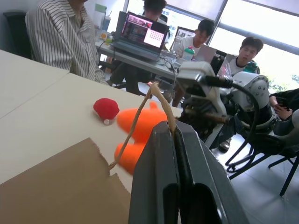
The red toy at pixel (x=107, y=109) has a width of 60 millimetres.
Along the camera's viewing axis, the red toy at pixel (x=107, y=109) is 462 millimetres out.
